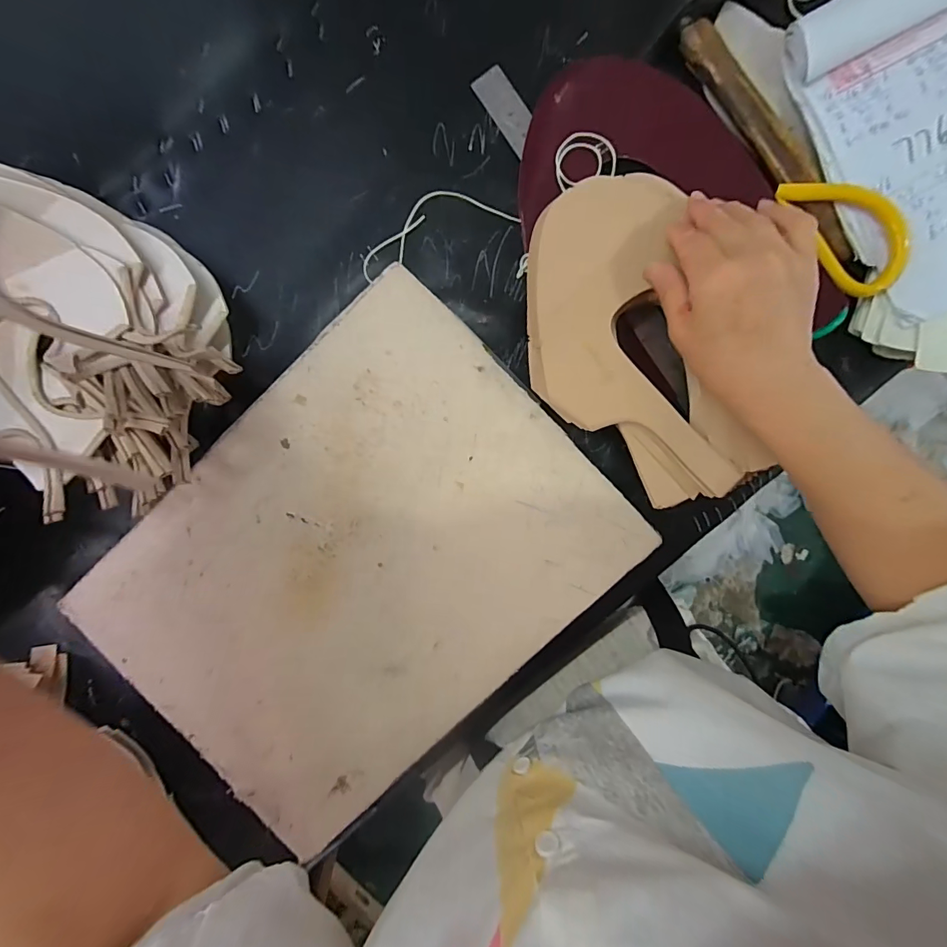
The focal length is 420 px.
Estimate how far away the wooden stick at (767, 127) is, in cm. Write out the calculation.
Edges: (685, 25), (853, 253)
Real size ≈ 20.8 cm
Size in pixels = √((853 − 685)² + (253 − 25)²) = 283 px
Distance = focal length × real size ÷ size in pixels = 420 × 20.8 ÷ 283 = 30.9 cm
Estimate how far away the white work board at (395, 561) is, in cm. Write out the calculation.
Edges: (176, 730), (529, 396)
Real size ≈ 38.9 cm
Size in pixels = √((529 − 176)² + (730 − 396)²) = 486 px
Distance = focal length × real size ÷ size in pixels = 420 × 38.9 ÷ 486 = 33.6 cm
